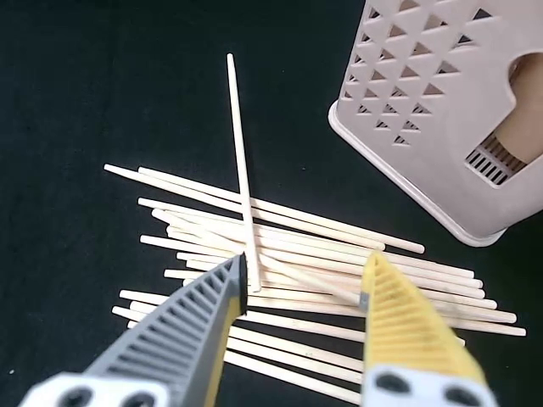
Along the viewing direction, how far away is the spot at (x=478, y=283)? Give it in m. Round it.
0.24 m

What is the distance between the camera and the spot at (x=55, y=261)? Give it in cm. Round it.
24 cm

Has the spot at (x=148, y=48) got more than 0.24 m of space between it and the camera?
yes

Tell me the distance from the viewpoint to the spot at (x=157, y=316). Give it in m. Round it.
0.10 m

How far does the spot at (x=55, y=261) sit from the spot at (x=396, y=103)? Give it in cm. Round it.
22 cm

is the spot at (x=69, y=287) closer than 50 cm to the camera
yes

